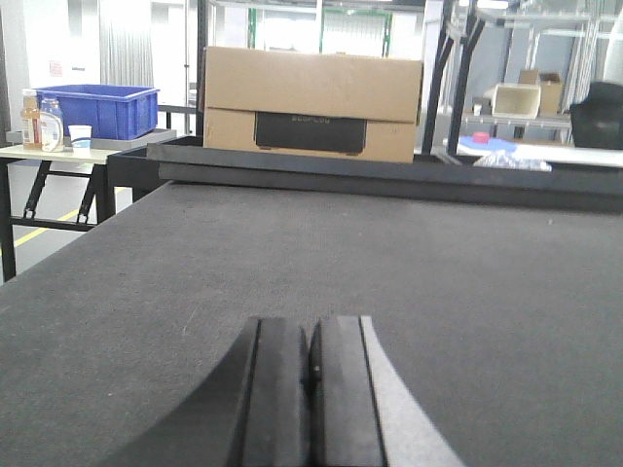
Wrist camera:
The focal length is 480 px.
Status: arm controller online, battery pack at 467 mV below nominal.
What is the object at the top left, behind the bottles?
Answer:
It is a blue plastic bin.
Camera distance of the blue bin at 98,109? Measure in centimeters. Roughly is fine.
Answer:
Roughly 160cm.
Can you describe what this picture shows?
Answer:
A dark gripper points out over a bare dark tabletop, with a large cardboard box, a blue bin, bottles and other items in an indoor workspace behind it.
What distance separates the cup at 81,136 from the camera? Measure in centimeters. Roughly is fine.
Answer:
Roughly 156cm.
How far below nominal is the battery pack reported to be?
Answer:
467 mV
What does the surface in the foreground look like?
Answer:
It is a wide, flat, dark grey surface with nothing lying on it apart from the gripper in front of it.
